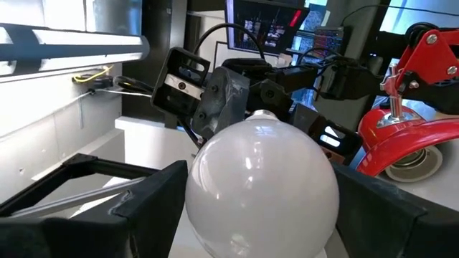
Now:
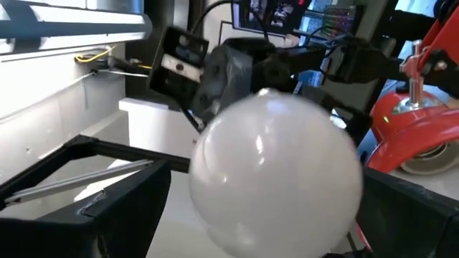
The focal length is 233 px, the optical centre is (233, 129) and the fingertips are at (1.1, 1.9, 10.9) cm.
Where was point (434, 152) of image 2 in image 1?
[416, 161]
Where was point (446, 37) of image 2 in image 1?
[416, 61]
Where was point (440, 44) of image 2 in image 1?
[412, 66]
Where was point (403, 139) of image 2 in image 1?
[385, 148]
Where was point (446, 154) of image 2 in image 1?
[427, 163]
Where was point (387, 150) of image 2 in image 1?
[372, 158]
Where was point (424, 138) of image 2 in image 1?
[402, 146]
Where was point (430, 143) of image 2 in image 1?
[408, 150]
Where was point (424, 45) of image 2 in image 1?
[399, 67]
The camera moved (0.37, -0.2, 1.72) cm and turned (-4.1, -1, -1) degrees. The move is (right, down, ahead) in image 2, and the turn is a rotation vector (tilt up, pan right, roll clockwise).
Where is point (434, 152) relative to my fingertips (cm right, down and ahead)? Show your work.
Same point in image 1: (416, 161)
Lens distortion: small
Without the rotation = (416, 161) rotated by (4.1, 1, 1) degrees = (421, 148)
Shift in x = 421 - 434 = -13 px
Pixels from centre = 421 - 233 = 188 px
Depth = (focal length * move right - pixels from centre * move ahead) / shift = (233 * 0.37 - 188 * 1.72) / (-13) = (86.21 - 323.36) / (-13) = -237.15 / (-13) = 18.2 cm
Right of the camera ≈ 15.9 cm
Down from the camera ≈ 1.8 cm
Offset = (right, down, depth) - fingertips = (15.9, 1.8, 18.2) - (1.1, 1.9, 10.9) = (14.8, -0.1, 7.3) cm
Between the fingers? no
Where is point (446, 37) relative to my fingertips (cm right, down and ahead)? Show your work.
Same point in image 1: (416, 61)
Lens distortion: small
Without the rotation = (416, 61) rotated by (4.1, 1, 1) degrees = (428, 45)
Shift in x = 428 - 446 = -18 px
Pixels from centre = 428 - 233 = 195 px
Depth = (focal length * move right - pixels from centre * move ahead) / shift = (233 * 0.37 - 195 * 1.72) / (-18) = (86.21 - 335.4) / (-18) = -249.19 / (-18) = 13.8 cm
Right of the camera = (x - centre x) * depth / focal length = (446 - 233) * 13.8 / 233 = 12.6 cm
Down from the camera = (y - centre y) * depth / focal length = (37 - 129) * 13.8 / 233 = -5.4 cm
Offset = (right, down, depth) - fingertips = (12.6, -5.4, 13.8) - (1.1, 1.9, 10.9) = (11.5, -7.3, 2.9) cm
Between the fingers? no
